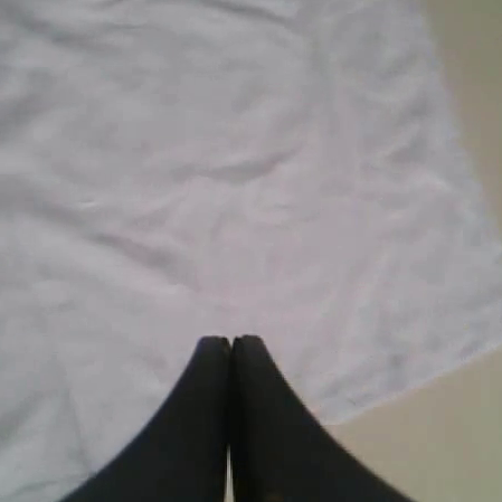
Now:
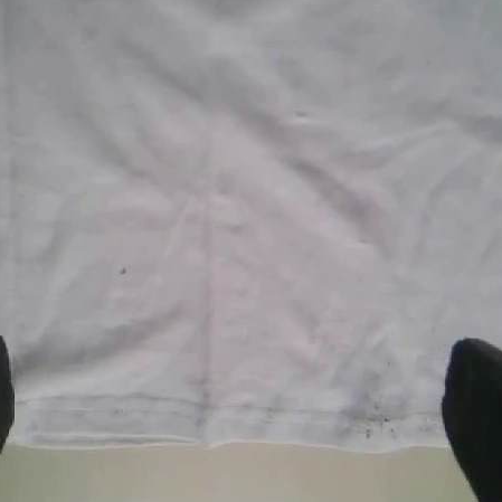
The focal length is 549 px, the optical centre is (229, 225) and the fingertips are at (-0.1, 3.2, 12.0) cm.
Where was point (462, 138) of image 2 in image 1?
[216, 186]
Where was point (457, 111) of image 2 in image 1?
[202, 168]
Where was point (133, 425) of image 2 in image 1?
out of view
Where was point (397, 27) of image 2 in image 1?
[136, 119]
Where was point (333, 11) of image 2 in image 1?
[84, 119]
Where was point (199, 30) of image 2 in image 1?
out of view
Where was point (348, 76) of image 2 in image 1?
[112, 163]
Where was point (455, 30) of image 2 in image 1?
[178, 112]
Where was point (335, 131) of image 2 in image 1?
[118, 205]
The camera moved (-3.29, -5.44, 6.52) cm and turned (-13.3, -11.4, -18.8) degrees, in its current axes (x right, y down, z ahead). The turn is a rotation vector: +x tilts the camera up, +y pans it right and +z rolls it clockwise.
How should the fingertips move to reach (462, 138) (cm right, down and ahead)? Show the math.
Same point in image 1: (216, 186)
Lens distortion: small
Without the rotation = (216, 186) rotated by (13.3, 11.4, 18.8) degrees = (363, 70)
Parallax in x = 363 - 462 = -99 px
Pixels from centre = 363 - 229 = 134 px
Depth = (focal length * move right - pixels from centre * move ahead) / parallax = (549 * (-3.29) - 134 * 6.52) / (-99) = (-1806.21 - 873.68) / (-99) = -2679.89 / (-99) = 27.1 cm
Right of the camera = (x - centre x) * depth / focal length = (462 - 229) * 27.1 / 549 = 11.5 cm
Down from the camera = (y - centre y) * depth / focal length = (138 - 225) * 27.1 / 549 = -4.3 cm
From the fingertips = (right, down, depth) - fingertips = (11.5, -4.3, 27.1) - (-0.1, 3.2, 12.0) = (11.6, -7.5, 15.1) cm
Is that point where the fingertips would close? no
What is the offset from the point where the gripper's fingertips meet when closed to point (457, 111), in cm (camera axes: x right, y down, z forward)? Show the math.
Same point in image 1: (202, 168)
Lens distortion: small
Without the rotation = (202, 168) rotated by (13.3, 11.4, 18.8) degrees = (355, 46)
Parallax in x = 355 - 457 = -102 px
Pixels from centre = 355 - 229 = 126 px
Depth = (focal length * move right - pixels from centre * move ahead) / parallax = (549 * (-3.29) - 126 * 6.52) / (-102) = (-1806.21 - 821.52) / (-102) = -2627.73 / (-102) = 25.8 cm
Right of the camera = (x - centre x) * depth / focal length = (457 - 229) * 25.8 / 549 = 10.7 cm
Down from the camera = (y - centre y) * depth / focal length = (111 - 225) * 25.8 / 549 = -5.4 cm
From the fingertips = (right, down, depth) - fingertips = (10.7, -5.4, 25.8) - (-0.1, 3.2, 12.0) = (10.8, -8.6, 13.8) cm
Is that point where the fingertips would close? no
